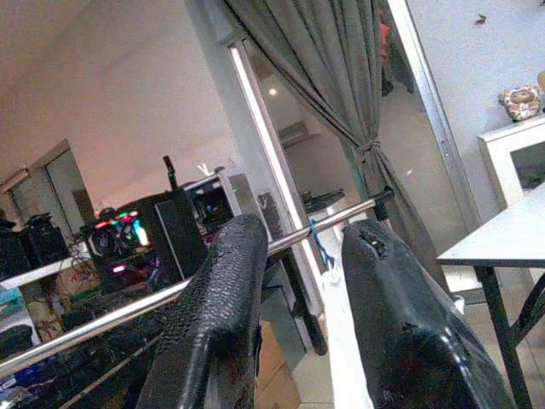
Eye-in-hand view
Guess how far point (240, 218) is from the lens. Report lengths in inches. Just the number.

3.8

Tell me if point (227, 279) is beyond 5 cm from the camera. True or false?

True

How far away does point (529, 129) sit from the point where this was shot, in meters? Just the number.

1.177

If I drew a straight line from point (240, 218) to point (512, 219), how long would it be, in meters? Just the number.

0.999

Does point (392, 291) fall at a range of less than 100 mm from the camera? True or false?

True

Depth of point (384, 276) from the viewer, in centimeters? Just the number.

7.0

